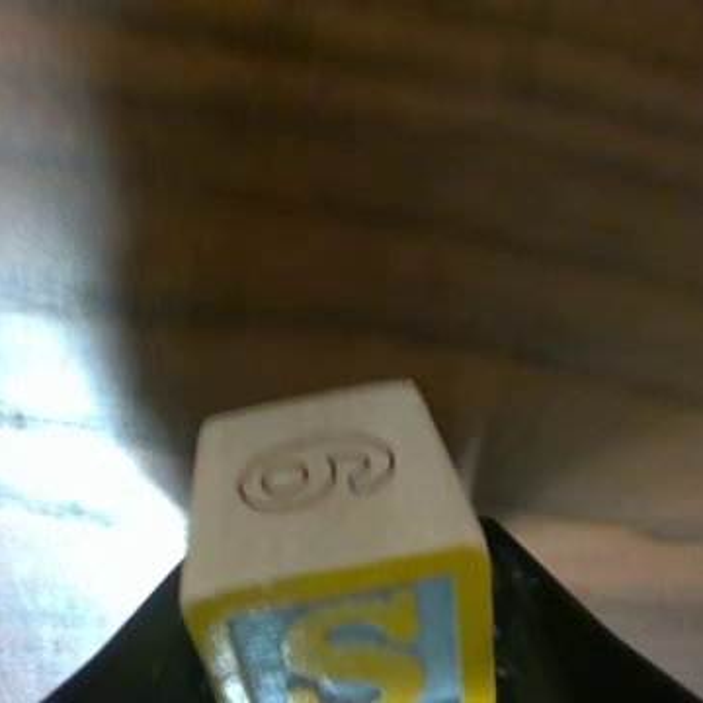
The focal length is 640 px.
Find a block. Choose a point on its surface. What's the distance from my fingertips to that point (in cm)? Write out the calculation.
Where the fingertips would meet: pixel (332, 581), depth ≈ 9.5 cm
Block: pixel (336, 584), depth ≈ 6.4 cm
Ahead = object depth - fingertip depth = 6.4 - 9.5 = -3.1 cm
Right of the fingertips ≈ 0.0 cm
Down from the fingertips ≈ -1.1 cm
Total distance = sqrt(ahead^2 + right^2 + down^2) = sqrt((-3.1)^2 + 0.0^2 + (-1.1)^2) = 3.3 cm
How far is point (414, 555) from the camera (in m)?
0.06
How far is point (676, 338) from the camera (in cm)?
9.0
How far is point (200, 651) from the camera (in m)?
0.07
